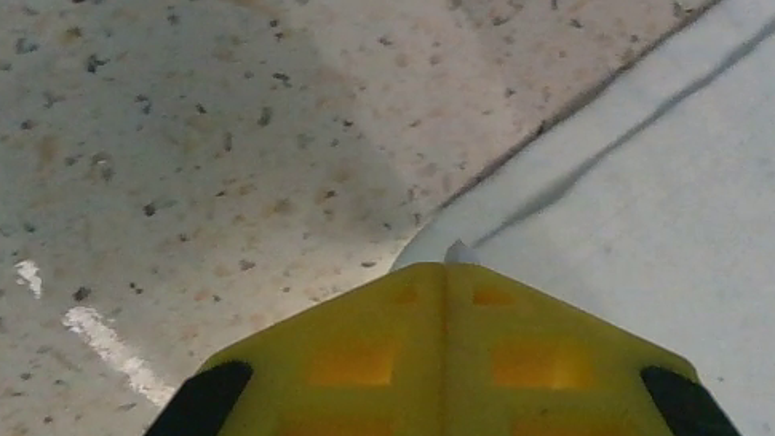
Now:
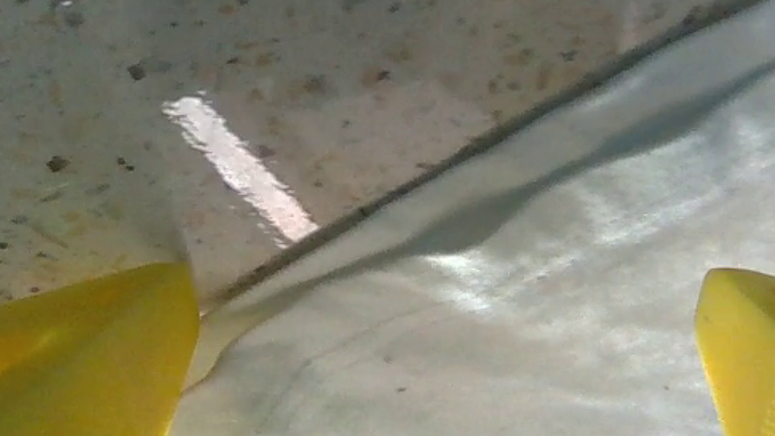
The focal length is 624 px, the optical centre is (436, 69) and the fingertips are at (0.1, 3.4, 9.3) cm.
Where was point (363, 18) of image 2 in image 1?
[315, 152]
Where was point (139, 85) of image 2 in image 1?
[151, 219]
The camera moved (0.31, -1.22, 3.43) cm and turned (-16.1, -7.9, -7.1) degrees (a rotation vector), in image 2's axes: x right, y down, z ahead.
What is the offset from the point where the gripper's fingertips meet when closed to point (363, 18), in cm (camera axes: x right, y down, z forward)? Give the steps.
Match in image 1: (315, 152)
Lens distortion: small
Without the rotation = (315, 152) rotated by (16.1, 7.9, 7.1) degrees = (404, -34)
Disparity in y = -34 - 18 = -52 px
Pixels from centre = -34 - 69 = -103 px
Depth = (focal length · move down - pixels from centre · move ahead) / disparity = (624 · (-1.22) - (-103) · 3.43) / (-52) = (-761.28 - (-353.29)) / (-52) = -407.99 / (-52) = 7.8 cm
Right of the camera = (x - centre x) · depth / focal length = (363 - 436) · 7.8 / 624 = -0.9 cm
Down from the camera = (y - centre y) · depth / focal length = (18 - 69) · 7.8 / 624 = -0.6 cm
Offset = (right, down, depth) - fingertips = (-0.9, -0.6, 7.8) - (0.1, 3.4, 9.3) = (-1.0, -4.0, -1.5) cm
Between the fingers? no
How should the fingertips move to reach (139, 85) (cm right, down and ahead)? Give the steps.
Match in image 1: (151, 219)
Lens distortion: small
Without the rotation = (151, 219) rotated by (16.1, 7.9, 7.1) degrees = (249, 9)
Disparity in x = 249 - 139 = 110 px
Pixels from centre = 249 - 436 = -187 px
Depth = (focal length · move right - pixels from centre · move ahead) / disparity = (624 · 0.31 - (-187) · 3.43) / 110 = (193.44 - (-641.41)) / 110 = 834.85 / 110 = 7.6 cm
Right of the camera = (x - centre x) · depth / focal length = (139 - 436) · 7.6 / 624 = -3.6 cm
Down from the camera = (y - centre y) · depth / focal length = (85 - 69) · 7.6 / 624 = 0.2 cm
Offset = (right, down, depth) - fingertips = (-3.6, 0.2, 7.6) - (0.1, 3.4, 9.3) = (-3.7, -3.2, -1.7) cm
Between the fingers? no
